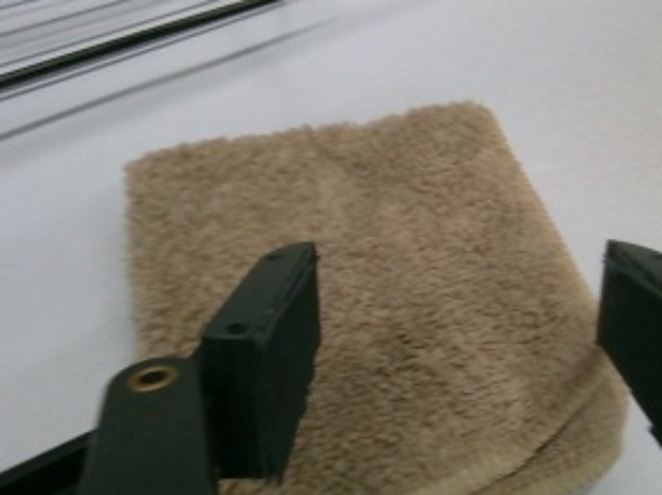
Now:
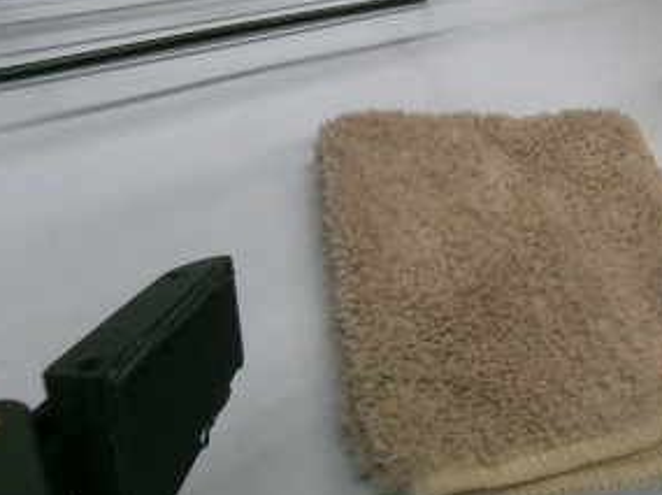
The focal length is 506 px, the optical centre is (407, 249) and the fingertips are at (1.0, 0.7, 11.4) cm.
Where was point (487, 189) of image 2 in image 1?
[318, 214]
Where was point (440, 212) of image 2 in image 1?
[260, 249]
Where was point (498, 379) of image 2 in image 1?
[304, 439]
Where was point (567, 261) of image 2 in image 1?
[400, 286]
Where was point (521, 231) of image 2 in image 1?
[350, 258]
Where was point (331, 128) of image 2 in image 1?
[131, 173]
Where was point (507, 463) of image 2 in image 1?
out of view
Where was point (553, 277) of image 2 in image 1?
[382, 308]
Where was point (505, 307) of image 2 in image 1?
[321, 352]
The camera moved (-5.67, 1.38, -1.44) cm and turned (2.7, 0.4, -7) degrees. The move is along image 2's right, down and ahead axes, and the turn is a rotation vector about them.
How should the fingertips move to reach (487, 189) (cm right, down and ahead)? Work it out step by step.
Match in image 1: (318, 214)
Lens distortion: small
With the camera's turn undone = (318, 214) rotated by (-2.7, -0.4, 7) degrees = (318, 227)
Disparity in x = 318 - 487 = -169 px
Pixels from centre = 318 - 407 = -89 px
Depth = (focal length * move right - pixels from centre * move ahead) / disparity = (506 * (-5.67) - (-89) * (-1.44)) / (-169) = (-2869.02 - 128.16) / (-169) = -2997.18 / (-169) = 17.7 cm
Right of the camera = (x - centre x) * depth / focal length = (487 - 407) * 17.7 / 506 = 2.8 cm
Down from the camera = (y - centre y) * depth / focal length = (189 - 249) * 17.7 / 506 = -2.1 cm
Offset = (right, down, depth) - fingertips = (2.8, -2.1, 17.7) - (1.0, 0.7, 11.4) = (1.8, -2.8, 6.3) cm
Would the fingertips close on that exact spot? no
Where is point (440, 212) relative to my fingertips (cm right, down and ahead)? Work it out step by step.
Match in image 1: (260, 249)
Lens distortion: small
With the camera's turn undone = (260, 249) rotated by (-2.7, -0.4, 7) degrees = (256, 255)
Disparity in x = 256 - 440 = -184 px
Pixels from centre = 256 - 407 = -151 px
Depth = (focal length * move right - pixels from centre * move ahead) / disparity = (506 * (-5.67) - (-151) * (-1.44)) / (-184) = (-2869.02 - 217.44) / (-184) = -3086.46 / (-184) = 16.8 cm
Right of the camera = (x - centre x) * depth / focal length = (440 - 407) * 16.8 / 506 = 1.1 cm
Down from the camera = (y - centre y) * depth / focal length = (212 - 249) * 16.8 / 506 = -1.2 cm
Offset = (right, down, depth) - fingertips = (1.1, -1.2, 16.8) - (1.0, 0.7, 11.4) = (0.1, -1.9, 5.4) cm
Would the fingertips close on that exact spot? no
